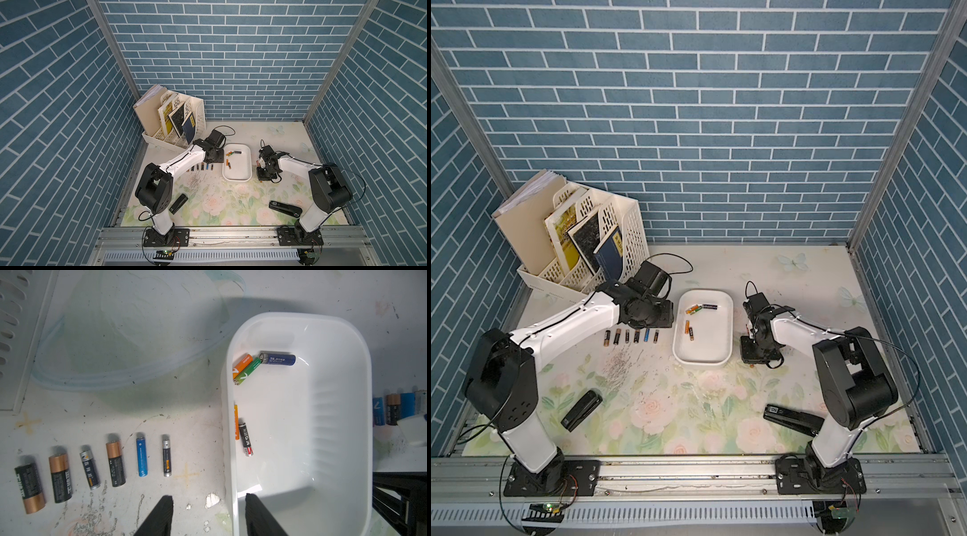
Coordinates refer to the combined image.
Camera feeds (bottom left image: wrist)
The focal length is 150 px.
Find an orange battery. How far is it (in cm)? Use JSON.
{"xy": [242, 364], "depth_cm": 19.2}
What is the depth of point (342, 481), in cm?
18.8
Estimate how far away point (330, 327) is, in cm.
16.0
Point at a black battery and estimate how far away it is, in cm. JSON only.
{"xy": [246, 439], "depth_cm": 19.5}
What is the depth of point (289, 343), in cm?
19.6
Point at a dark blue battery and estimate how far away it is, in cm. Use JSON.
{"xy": [277, 358], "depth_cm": 19.8}
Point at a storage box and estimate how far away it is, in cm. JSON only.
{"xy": [323, 419], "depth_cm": 21.5}
